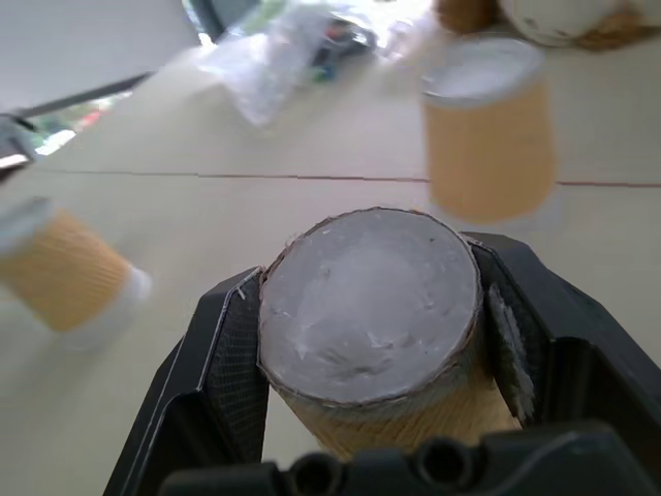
Now find how far the spot at pixel (x=61, y=218) is from the spot at pixel (x=237, y=446). (Unit: cm) A rough figure will do. Format: JSON
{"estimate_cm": 24}
Now find how far the spot at pixel (x=474, y=371) is from the spot at pixel (x=384, y=185). (Unit: cm) A rough figure will do. Format: JSON
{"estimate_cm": 21}
Now find how far the spot at pixel (x=471, y=127) is from the spot at pixel (x=212, y=430). (Unit: cm) A rough figure will do. Format: JSON
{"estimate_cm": 16}
Does the camera see the spot at pixel (x=237, y=446) at a greater distance than the spot at pixel (x=61, y=218)? Format: JSON
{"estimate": false}
What's the depth of the spot at pixel (x=471, y=127) in this frame in cm? A rough figure will do. Format: JSON
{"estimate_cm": 17}
Which is farther away in this picture, the spot at pixel (x=212, y=430) or the spot at pixel (x=306, y=184)? Format: JSON
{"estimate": "spot at pixel (x=306, y=184)"}
Can you tell me which is farther away, the spot at pixel (x=384, y=185) or the spot at pixel (x=474, y=371)? Format: JSON
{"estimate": "spot at pixel (x=384, y=185)"}
